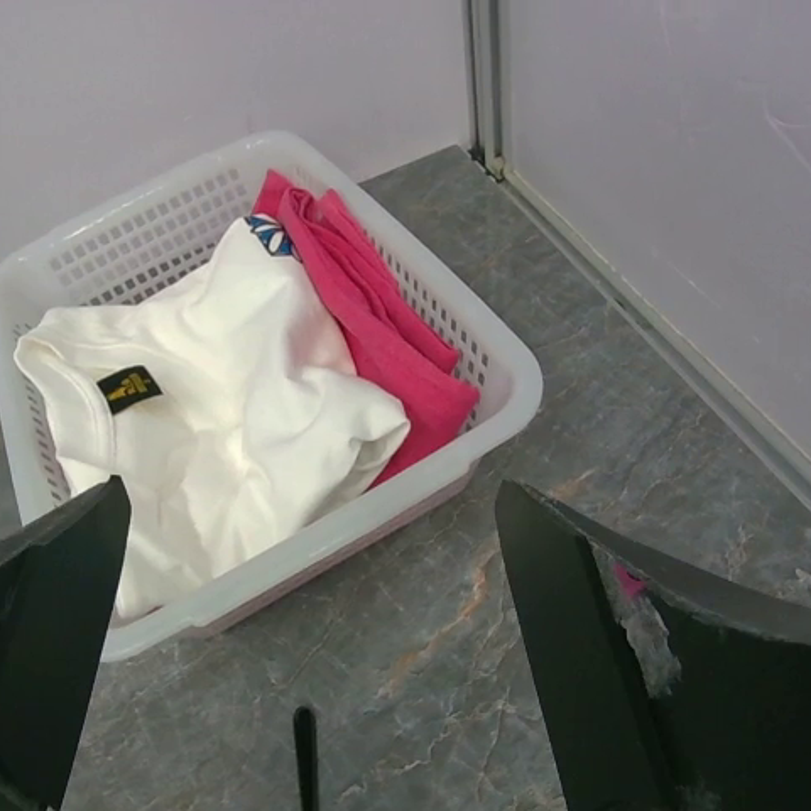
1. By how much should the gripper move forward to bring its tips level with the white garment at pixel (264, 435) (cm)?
14.4 centimetres
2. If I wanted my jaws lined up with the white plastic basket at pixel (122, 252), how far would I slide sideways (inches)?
6.0 inches to the left
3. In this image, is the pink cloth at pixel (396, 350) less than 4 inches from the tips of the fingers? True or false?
false
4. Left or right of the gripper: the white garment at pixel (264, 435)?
left
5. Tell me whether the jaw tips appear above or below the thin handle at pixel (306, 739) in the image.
above
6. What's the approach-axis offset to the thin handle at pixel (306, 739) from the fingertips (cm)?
1.0 centimetres
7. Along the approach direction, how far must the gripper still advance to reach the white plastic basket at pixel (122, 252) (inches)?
13.9 inches
